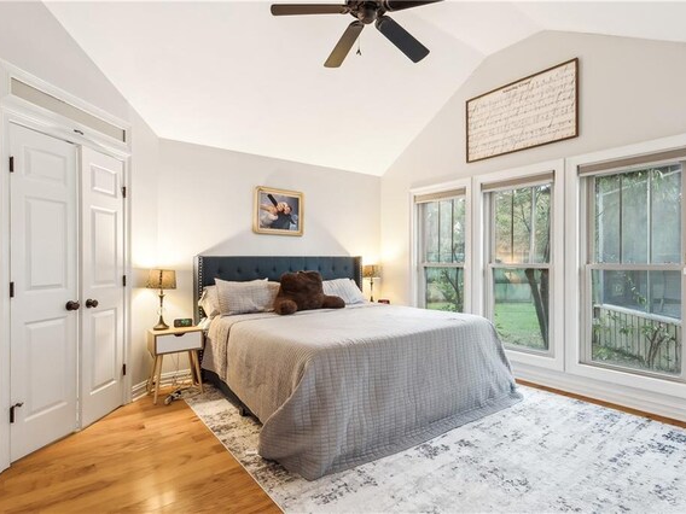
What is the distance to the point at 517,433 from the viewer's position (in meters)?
2.62

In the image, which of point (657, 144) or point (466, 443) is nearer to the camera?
point (466, 443)

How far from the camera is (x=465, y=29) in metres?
3.71

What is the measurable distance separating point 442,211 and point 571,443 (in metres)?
3.09

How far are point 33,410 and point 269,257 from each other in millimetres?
2511

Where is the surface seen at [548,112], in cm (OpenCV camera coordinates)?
(205, -143, 366)

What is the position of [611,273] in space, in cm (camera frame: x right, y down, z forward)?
(248, 15, 338)

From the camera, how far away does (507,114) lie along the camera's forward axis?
399 cm

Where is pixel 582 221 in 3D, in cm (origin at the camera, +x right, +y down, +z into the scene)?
(229, -34, 352)

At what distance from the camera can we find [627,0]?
2580mm

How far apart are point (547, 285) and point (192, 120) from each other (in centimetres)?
398

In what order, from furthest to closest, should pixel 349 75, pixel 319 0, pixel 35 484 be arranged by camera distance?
1. pixel 349 75
2. pixel 319 0
3. pixel 35 484

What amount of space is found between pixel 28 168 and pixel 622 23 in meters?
4.41

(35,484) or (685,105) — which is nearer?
(35,484)

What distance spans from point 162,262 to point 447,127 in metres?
3.63

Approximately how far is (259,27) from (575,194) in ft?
10.5

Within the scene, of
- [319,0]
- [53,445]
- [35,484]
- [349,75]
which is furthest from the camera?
[349,75]

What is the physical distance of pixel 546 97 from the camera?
3.68 meters

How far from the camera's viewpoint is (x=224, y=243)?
4.29 meters

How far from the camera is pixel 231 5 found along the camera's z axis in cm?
294

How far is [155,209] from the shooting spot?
12.4 feet

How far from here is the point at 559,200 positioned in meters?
3.57
